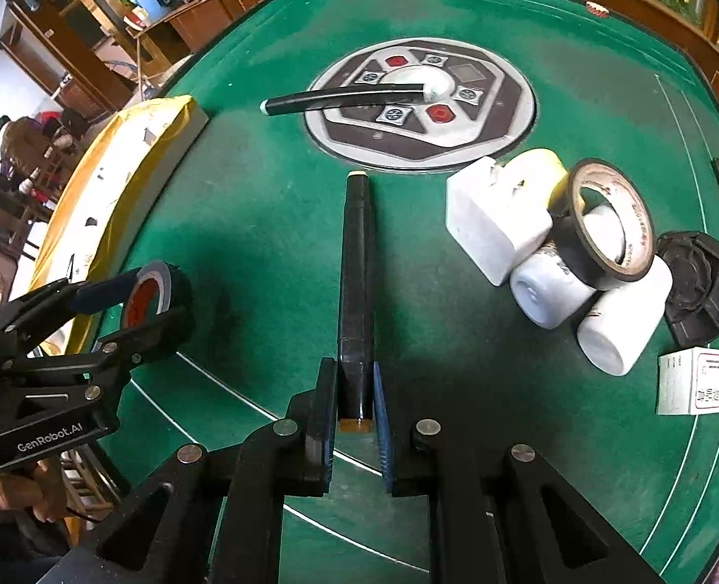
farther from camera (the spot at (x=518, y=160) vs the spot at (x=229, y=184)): the spot at (x=229, y=184)
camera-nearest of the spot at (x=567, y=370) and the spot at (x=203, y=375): the spot at (x=567, y=370)
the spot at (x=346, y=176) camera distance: 0.193 m
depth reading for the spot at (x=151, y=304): 0.165 m
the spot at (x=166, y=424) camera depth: 0.168 m
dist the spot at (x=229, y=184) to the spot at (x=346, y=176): 0.096 m
